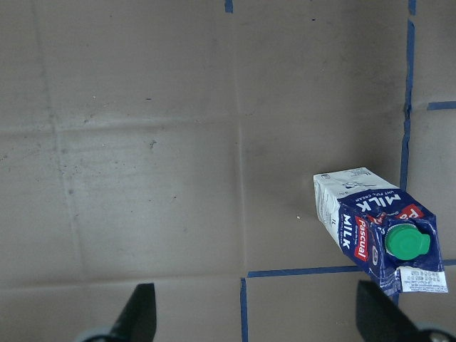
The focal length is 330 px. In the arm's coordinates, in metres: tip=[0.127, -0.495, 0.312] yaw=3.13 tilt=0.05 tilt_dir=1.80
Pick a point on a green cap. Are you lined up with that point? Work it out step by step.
Green cap: pixel (404, 241)
Where the gripper would land: (237, 179)
Gap right in the image ≈ 0.141 m
Gap up in the image ≈ -0.026 m
Image right, in the arm's axes = (cos(yaw), sin(yaw)) = (cos(3.13), sin(3.13)) = (-1.000, 0.012)
Image up, in the arm's axes = (-sin(yaw), cos(yaw)) = (-0.012, -1.000)
Move = gap right · image right + gap up · image up = 0.141 · (-1.000, 0.012) + (-0.026) · (-0.012, -1.000) = (-0.141, 0.028) m
New position = tip + move = (0.127, -0.495) + (-0.141, 0.028) = (-0.014, -0.467) m
Length of the move = √((-0.141)² + 0.028²) = 0.144 m
Lined up (within 0.02 m)? 0.144 ≥ 0.02, so no
